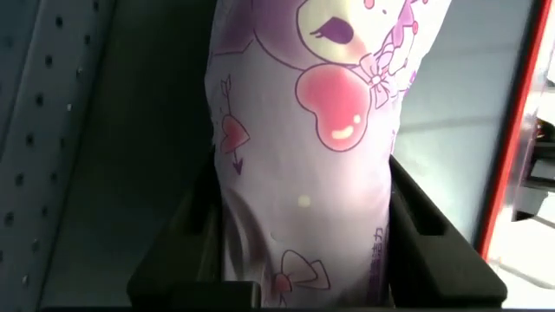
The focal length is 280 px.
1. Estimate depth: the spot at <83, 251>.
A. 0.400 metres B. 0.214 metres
B. 0.214 metres
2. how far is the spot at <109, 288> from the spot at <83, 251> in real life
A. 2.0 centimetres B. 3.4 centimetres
B. 3.4 centimetres
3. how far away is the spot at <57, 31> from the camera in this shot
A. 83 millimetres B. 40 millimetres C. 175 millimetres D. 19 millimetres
C. 175 millimetres
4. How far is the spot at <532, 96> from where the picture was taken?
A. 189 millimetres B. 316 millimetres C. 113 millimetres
A. 189 millimetres
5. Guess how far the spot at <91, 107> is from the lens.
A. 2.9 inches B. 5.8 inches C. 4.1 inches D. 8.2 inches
D. 8.2 inches
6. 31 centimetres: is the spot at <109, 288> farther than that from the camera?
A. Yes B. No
B. No
